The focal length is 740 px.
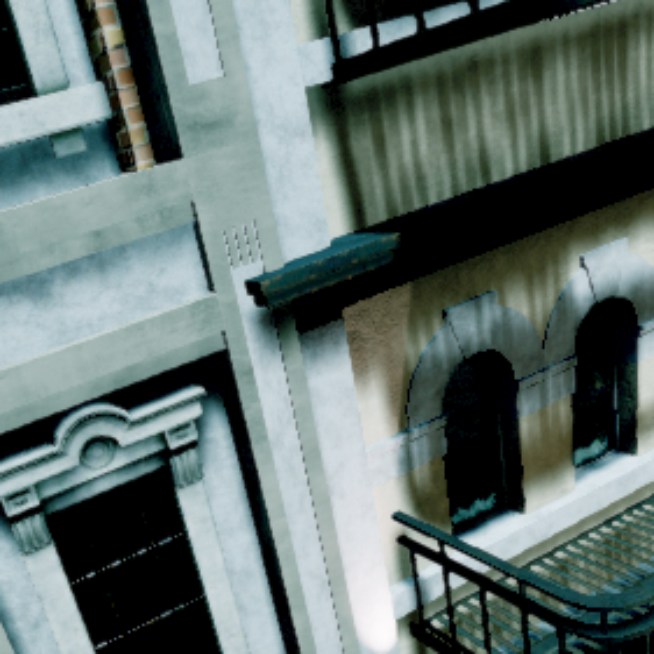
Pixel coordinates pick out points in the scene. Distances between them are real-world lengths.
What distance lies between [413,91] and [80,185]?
5.32ft

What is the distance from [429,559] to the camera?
13.1ft

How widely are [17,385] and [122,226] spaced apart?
0.74 metres

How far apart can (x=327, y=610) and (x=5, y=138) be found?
2.66 m

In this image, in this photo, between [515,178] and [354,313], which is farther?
[515,178]

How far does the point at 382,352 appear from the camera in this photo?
158 inches

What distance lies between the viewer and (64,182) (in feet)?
10.7

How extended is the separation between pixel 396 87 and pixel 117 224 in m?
1.58

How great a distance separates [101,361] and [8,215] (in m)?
0.64

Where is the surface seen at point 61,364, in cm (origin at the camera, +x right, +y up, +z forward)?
(-103, -14, 280)

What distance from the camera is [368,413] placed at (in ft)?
13.1

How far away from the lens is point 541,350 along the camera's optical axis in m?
4.62

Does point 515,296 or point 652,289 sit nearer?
point 515,296

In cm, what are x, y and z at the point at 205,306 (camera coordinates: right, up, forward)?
(-51, 8, 314)

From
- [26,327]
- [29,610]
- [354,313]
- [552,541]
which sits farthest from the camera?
[552,541]

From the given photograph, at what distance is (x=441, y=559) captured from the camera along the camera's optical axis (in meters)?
3.91

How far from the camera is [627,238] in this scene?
485 centimetres

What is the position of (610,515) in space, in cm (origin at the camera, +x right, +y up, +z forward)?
(184, -129, 525)

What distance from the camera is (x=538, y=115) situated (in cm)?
438

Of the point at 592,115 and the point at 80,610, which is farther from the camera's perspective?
the point at 592,115

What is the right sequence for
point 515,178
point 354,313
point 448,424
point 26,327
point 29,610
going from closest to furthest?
point 26,327
point 29,610
point 354,313
point 515,178
point 448,424

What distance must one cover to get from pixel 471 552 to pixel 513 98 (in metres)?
2.26

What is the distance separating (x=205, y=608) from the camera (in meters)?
3.50
